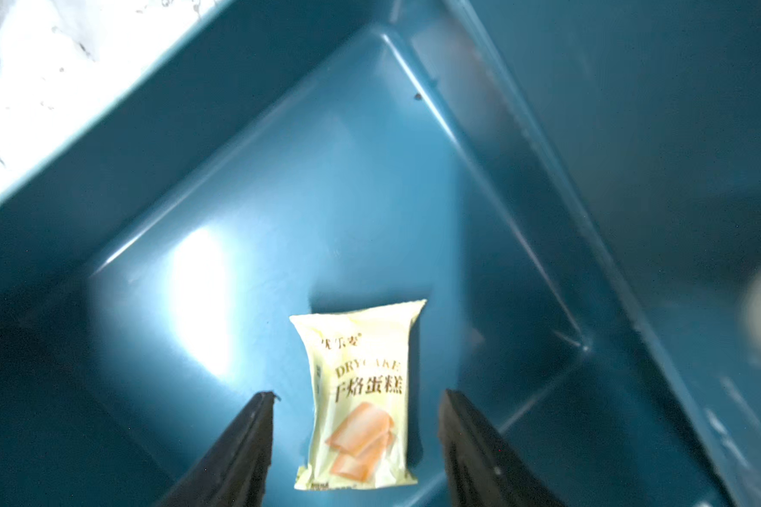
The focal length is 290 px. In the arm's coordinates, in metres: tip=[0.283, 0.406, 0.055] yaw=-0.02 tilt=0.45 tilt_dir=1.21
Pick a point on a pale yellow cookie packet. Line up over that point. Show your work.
Pale yellow cookie packet: pixel (355, 342)
Going straight down, the gripper lands at: (340, 369)
Gap right in the picture ≈ 0.007 m
Gap up in the picture ≈ 0.010 m
Picture right, in the arm's axes = (cos(yaw), sin(yaw)) = (cos(-0.02), sin(-0.02)) = (1.000, -0.020)
Picture up, in the arm's axes = (-sin(yaw), cos(yaw)) = (0.020, 1.000)
Move = gap right × picture right + gap up × picture up = 0.007 × (1.000, -0.020) + 0.010 × (0.020, 1.000) = (0.007, 0.010) m
New position = tip + move = (0.283, 0.406) + (0.007, 0.010) = (0.290, 0.416) m
Distance to move = √(0.007² + 0.010²) = 0.012 m
Lined up before moving (within 0.02 m)? 0.012 < 0.02, so yes
